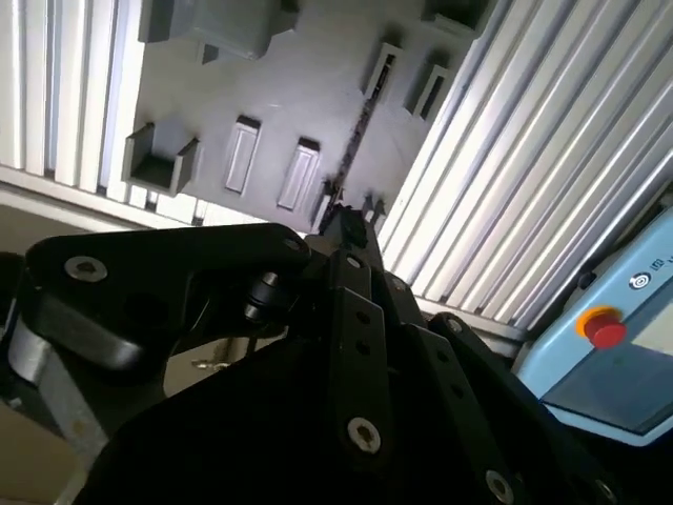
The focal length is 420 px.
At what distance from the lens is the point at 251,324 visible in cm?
10.5

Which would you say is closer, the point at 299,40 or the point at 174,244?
the point at 174,244

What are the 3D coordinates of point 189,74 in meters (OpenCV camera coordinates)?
(-0.101, -0.123, 0.288)

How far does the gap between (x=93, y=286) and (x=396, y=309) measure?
0.070m

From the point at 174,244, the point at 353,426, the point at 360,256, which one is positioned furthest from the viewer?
the point at 360,256

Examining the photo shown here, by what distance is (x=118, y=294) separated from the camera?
7.0 centimetres

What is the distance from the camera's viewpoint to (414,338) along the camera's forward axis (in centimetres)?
9.5

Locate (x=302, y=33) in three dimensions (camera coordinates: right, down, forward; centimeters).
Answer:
(-2.2, -14.6, 27.6)

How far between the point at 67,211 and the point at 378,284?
327 mm

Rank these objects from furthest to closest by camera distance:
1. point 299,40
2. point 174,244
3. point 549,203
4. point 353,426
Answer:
point 549,203, point 299,40, point 174,244, point 353,426

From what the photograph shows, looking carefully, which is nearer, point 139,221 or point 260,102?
point 260,102

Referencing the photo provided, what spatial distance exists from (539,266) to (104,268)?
0.386 m

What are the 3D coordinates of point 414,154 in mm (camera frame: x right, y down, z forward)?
(61, -75, 318)

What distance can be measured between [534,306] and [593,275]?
2.56 inches

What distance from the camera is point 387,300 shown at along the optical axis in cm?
11.5

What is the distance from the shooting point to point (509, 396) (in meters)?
0.095

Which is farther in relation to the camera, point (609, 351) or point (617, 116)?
point (609, 351)

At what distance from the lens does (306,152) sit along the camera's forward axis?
30.8cm

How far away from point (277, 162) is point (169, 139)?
8.2cm

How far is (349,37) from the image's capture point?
27.8cm

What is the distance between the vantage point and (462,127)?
0.317m

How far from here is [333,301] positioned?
9.4 cm

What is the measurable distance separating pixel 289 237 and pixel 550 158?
29.3cm
